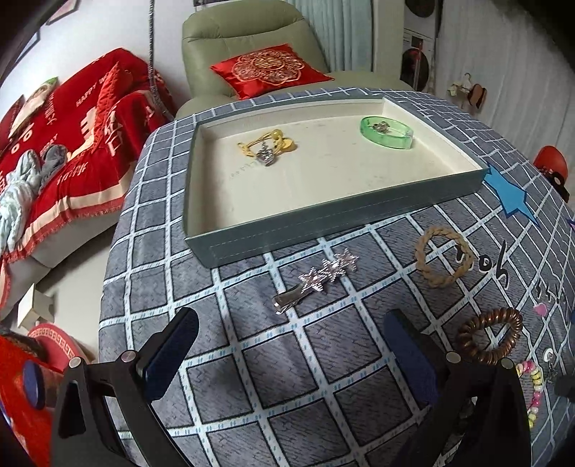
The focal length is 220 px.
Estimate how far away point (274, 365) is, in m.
0.109
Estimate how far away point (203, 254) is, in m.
0.135
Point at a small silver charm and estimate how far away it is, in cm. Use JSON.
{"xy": [266, 156], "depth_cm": 21.1}
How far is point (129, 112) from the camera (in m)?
0.505
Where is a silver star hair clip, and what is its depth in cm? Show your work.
Location: (344, 261)
Opposite edges: (308, 272), (321, 291)
Size in the image = √((321 - 308)² + (291 - 272)²) = 23 px
Actual size ≈ 1.5 cm
Depth = focal length × actual size / size in the image = 220 × 1.5 / 23 = 14.3 cm
